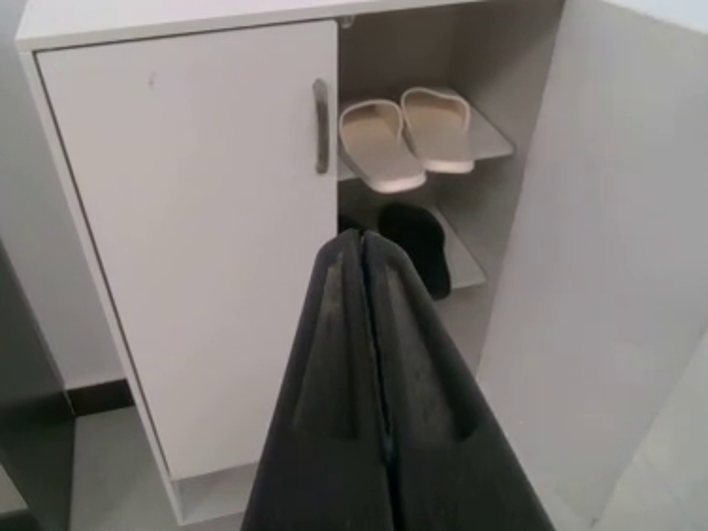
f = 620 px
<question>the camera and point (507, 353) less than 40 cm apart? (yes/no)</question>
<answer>No.</answer>
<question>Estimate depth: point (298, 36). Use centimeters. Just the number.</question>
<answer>52.1</answer>
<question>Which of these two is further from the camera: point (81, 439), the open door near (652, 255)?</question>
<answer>point (81, 439)</answer>
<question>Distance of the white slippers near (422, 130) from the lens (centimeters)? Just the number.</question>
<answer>74.1</answer>
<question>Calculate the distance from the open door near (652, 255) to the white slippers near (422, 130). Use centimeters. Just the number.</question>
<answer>28.5</answer>
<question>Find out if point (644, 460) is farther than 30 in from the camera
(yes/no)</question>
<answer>Yes.</answer>
